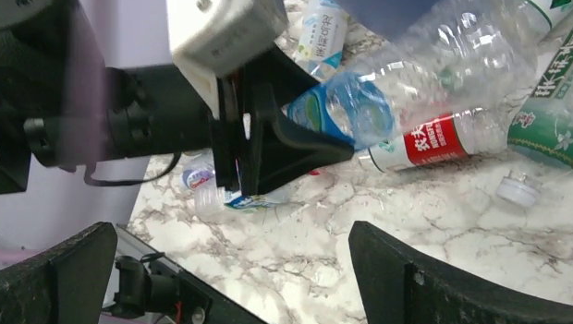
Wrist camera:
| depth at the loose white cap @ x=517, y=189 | 36 centimetres |
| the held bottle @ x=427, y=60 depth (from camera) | 28 centimetres |
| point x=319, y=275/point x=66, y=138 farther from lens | point x=319, y=275 |
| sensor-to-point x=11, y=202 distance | 72 centimetres |
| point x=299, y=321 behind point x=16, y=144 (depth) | 29 centimetres |
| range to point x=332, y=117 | 27 centimetres |
